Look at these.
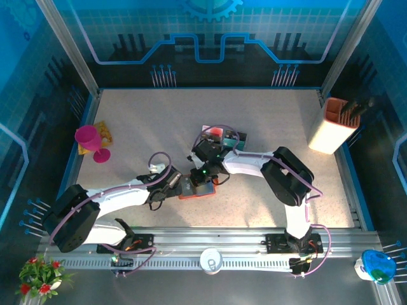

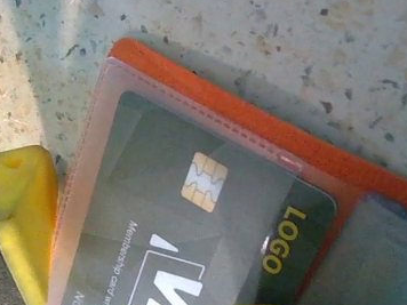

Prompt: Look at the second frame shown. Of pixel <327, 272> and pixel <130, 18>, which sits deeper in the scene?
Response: pixel <130, 18>

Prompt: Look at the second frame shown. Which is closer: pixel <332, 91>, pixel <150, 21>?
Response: pixel <332, 91>

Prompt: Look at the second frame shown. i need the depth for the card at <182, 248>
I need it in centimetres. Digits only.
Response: 10.2

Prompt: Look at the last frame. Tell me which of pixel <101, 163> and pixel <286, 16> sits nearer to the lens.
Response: pixel <286, 16>

